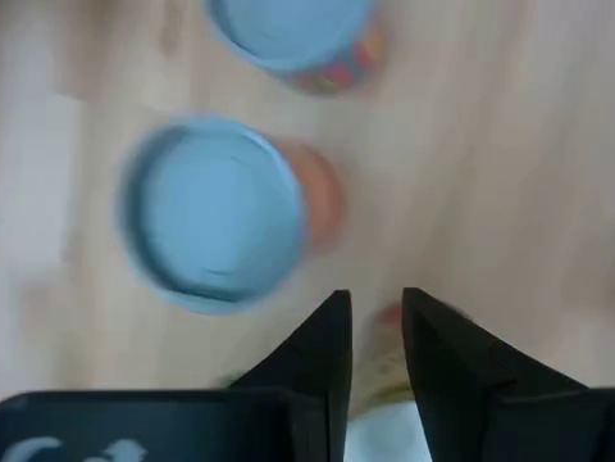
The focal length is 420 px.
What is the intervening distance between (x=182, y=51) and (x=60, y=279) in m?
0.180

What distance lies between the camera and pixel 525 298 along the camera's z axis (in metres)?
0.210

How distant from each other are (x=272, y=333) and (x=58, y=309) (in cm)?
17.8

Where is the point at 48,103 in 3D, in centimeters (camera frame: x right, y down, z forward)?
(-17.4, -8.6, 29.1)

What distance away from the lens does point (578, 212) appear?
0.736 feet

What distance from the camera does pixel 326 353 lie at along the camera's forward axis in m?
0.069

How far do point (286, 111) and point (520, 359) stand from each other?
0.216 metres

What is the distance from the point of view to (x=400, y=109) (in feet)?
0.716

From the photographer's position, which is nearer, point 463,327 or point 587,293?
point 463,327

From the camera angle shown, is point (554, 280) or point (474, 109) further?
point (554, 280)

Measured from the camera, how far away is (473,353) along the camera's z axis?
67mm

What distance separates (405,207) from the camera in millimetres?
226

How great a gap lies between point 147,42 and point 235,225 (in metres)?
0.190

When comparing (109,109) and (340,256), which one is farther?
(109,109)

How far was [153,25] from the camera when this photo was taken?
0.876 feet

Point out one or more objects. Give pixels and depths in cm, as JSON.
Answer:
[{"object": "red can", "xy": [217, 211], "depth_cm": 14.2}]

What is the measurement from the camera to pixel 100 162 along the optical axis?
0.287 meters

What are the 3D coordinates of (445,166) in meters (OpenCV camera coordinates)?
(0.073, -0.034, 0.216)
